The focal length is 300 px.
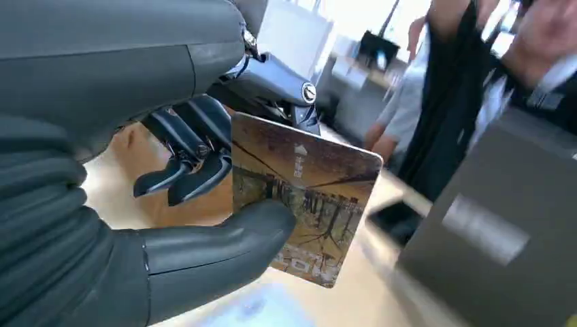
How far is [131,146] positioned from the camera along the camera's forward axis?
33.1 centimetres

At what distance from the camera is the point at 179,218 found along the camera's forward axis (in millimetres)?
297

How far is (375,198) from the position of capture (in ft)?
1.832

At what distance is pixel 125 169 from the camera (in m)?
0.346
